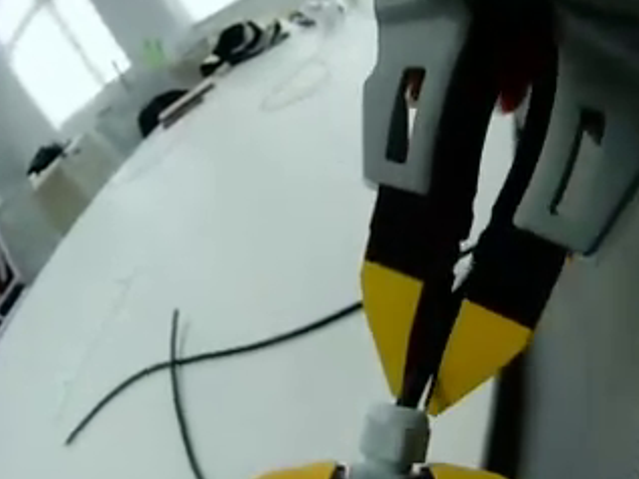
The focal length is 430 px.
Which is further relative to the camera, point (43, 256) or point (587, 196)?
point (43, 256)

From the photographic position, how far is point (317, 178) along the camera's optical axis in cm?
57.3

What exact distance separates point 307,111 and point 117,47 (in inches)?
103.75

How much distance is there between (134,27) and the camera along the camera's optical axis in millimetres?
2508

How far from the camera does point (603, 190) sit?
8.0cm

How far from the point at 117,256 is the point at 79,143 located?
2.588 metres

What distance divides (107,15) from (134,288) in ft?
9.119

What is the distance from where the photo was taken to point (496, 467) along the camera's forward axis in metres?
0.222

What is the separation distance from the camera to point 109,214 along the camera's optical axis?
0.970 meters

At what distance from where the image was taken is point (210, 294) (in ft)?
1.654

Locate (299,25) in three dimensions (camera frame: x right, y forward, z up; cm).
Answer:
(-9.7, 146.3, 80.5)

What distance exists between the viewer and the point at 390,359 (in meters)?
0.126

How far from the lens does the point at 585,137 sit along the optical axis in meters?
0.082

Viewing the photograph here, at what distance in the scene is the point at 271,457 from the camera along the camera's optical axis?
30.8 cm

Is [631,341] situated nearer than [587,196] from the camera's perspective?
No

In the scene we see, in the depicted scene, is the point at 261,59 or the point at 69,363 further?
the point at 261,59

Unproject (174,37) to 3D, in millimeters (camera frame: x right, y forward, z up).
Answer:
(-1001, 2517, 1351)

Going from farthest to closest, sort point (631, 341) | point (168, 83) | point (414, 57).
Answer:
point (168, 83), point (631, 341), point (414, 57)

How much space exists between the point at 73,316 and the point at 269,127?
514mm

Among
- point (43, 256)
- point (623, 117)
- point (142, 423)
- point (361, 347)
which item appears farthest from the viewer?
point (43, 256)

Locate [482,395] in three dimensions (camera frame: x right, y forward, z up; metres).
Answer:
(0.110, 0.263, -0.107)

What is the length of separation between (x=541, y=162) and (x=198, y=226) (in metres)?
0.612

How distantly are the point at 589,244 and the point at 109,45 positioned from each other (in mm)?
3338
